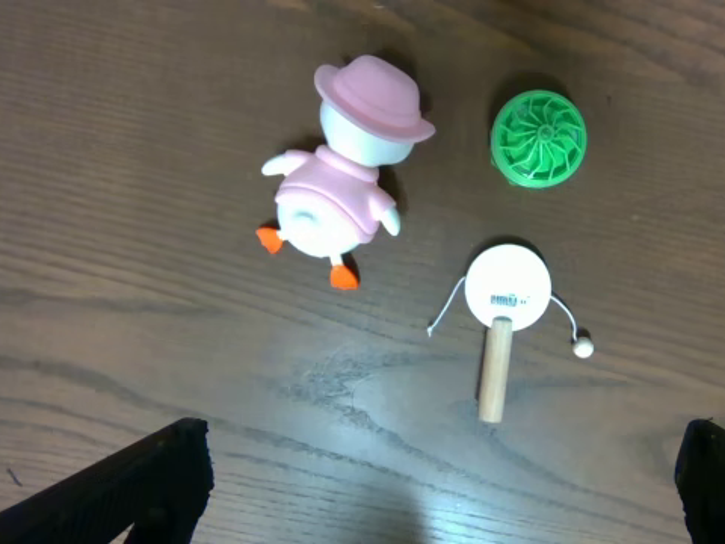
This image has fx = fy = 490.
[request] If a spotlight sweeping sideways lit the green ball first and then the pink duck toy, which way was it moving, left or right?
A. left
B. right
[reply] A.
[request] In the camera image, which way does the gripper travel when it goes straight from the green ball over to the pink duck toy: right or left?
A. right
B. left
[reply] B.
